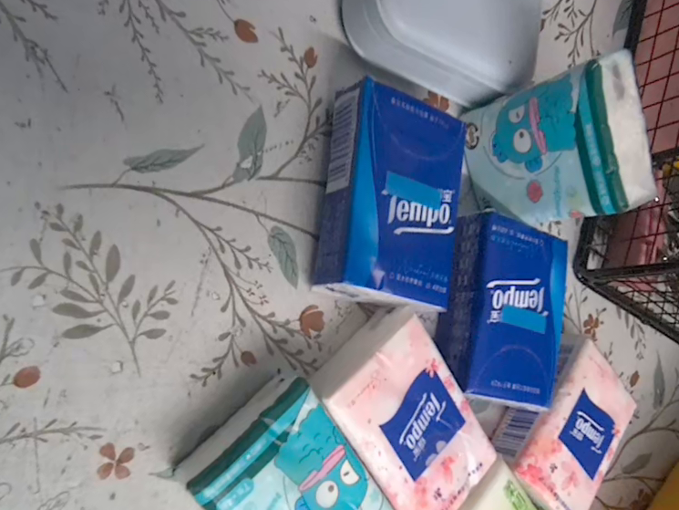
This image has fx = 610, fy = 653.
Let me know whether the spot at pixel [123, 43] is farther from the camera than 3 inches. True or false? Answer: true
For the spot at pixel [437, 148] and the spot at pixel [79, 14], whose distance to the camera is larger? Answer: the spot at pixel [437, 148]
Estimate the distance from the camera to the spot at pixel [375, 480]. I need it in inches. Answer: 9 inches
Quick sanity check: the spot at pixel [92, 71] more than 10 inches out from the camera? True or false? Answer: false
How far is the spot at pixel [106, 306] from me, looking through this camera, in inches? Answer: 8 inches
